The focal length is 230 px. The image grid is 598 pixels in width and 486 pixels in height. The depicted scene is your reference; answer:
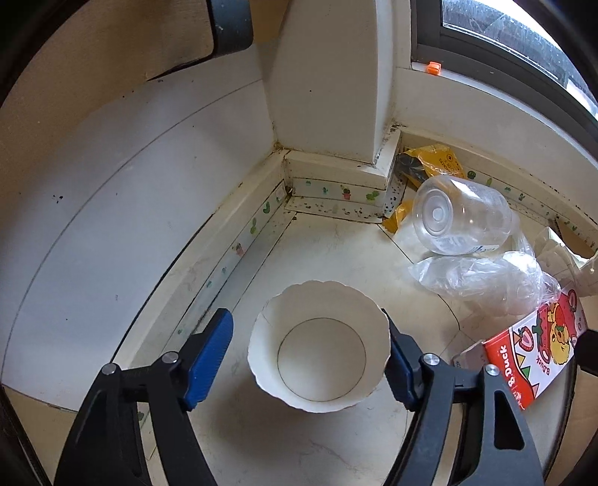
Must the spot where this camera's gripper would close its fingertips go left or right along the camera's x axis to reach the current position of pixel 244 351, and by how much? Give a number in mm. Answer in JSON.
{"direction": "left", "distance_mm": 33}

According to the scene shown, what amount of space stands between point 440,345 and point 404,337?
6.1 centimetres

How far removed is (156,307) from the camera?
11.5 centimetres

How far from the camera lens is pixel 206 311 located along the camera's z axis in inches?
5.87

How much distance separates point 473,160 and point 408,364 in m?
0.242

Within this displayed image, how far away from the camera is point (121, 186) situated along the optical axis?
82mm

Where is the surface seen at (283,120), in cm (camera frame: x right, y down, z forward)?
(-1.2, -11.0, 16.9)

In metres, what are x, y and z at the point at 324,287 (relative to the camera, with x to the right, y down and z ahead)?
(0.012, 0.015, 0.100)

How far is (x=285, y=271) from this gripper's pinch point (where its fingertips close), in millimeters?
42

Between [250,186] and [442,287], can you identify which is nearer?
[442,287]

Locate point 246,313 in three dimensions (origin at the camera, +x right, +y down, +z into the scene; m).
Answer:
(-0.035, 0.040, 0.150)

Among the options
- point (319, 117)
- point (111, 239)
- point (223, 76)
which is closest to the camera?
point (111, 239)

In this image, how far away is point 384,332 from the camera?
8.5cm

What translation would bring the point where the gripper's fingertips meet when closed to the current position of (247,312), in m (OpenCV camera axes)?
(-0.033, 0.005, 0.019)

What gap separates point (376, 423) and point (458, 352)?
69mm

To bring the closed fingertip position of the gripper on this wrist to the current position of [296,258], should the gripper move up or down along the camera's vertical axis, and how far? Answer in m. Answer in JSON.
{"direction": "up", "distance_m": 0.031}

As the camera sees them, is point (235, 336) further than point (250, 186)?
No

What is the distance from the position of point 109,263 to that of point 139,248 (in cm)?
2.0

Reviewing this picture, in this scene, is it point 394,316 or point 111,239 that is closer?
point 111,239

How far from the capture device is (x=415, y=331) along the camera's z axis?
0.417 feet

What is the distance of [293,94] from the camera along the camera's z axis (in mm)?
145

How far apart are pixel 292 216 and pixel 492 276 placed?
16.0cm

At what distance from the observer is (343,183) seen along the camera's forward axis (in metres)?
0.180

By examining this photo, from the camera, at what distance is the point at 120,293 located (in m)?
0.097

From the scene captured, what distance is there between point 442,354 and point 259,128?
0.210 m

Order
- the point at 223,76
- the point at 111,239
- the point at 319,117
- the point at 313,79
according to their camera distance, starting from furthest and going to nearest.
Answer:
the point at 319,117 > the point at 313,79 > the point at 223,76 > the point at 111,239

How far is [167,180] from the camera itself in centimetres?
10.7
